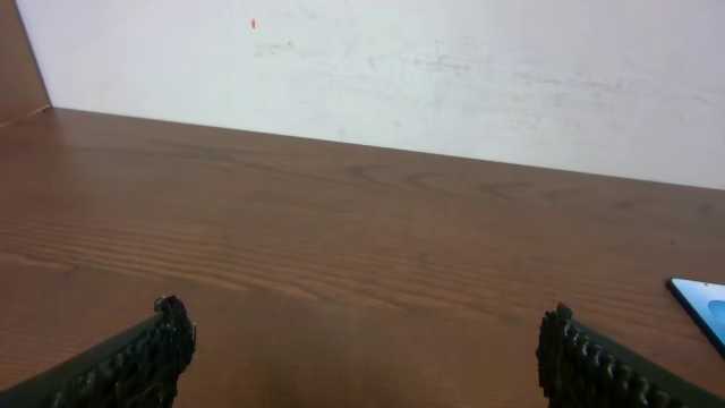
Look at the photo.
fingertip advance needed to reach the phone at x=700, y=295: 0.220 m
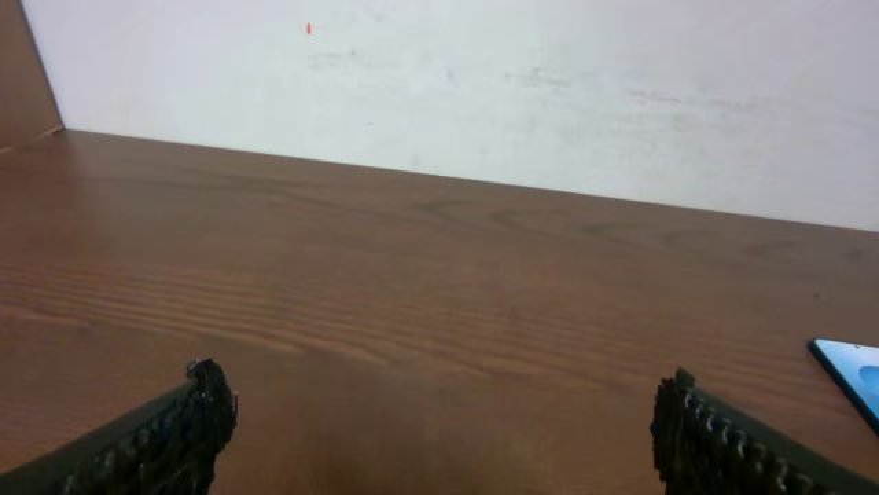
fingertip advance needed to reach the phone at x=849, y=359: 0.219 m
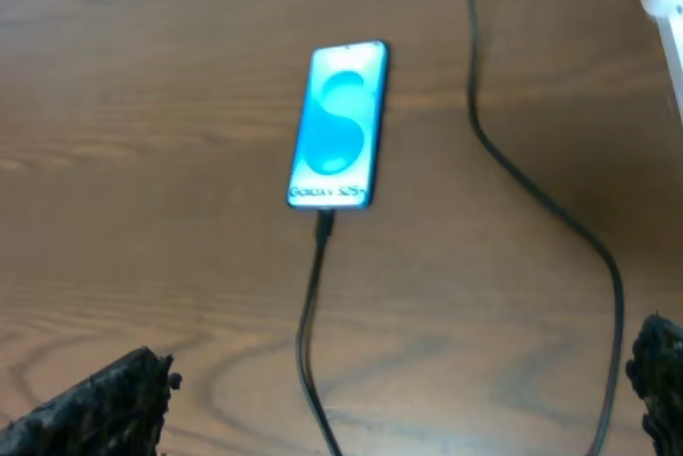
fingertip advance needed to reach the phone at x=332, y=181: 0.282 m
